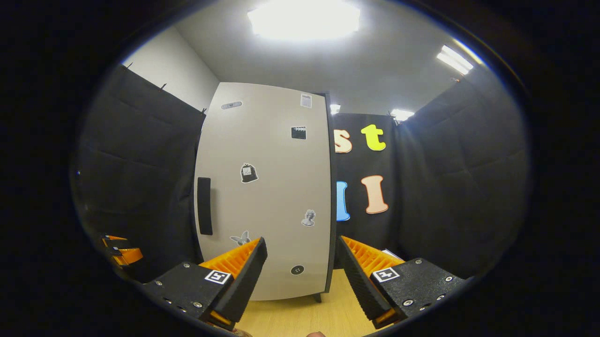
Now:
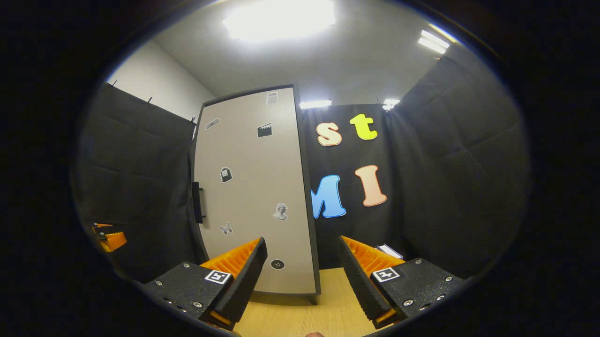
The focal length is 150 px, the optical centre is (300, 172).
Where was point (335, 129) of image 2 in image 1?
[347, 137]
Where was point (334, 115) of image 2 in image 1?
[346, 123]
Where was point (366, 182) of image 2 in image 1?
[371, 191]
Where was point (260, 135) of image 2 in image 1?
[293, 137]
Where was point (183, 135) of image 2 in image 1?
[192, 125]
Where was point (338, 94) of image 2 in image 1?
[348, 101]
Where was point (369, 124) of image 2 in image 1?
[379, 136]
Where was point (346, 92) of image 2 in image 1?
[357, 100]
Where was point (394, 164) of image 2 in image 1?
[398, 176]
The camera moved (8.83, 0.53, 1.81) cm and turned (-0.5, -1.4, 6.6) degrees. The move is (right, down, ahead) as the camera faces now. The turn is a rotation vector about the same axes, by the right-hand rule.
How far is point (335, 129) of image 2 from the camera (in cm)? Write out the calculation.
Same point in image 1: (347, 137)
Lens distortion: too large to triangulate
Depth by eye ≈ 113.3 cm
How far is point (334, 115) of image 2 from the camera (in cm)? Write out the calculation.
Same point in image 1: (346, 123)
Lens distortion: too large to triangulate
Depth by eye ≈ 119.1 cm
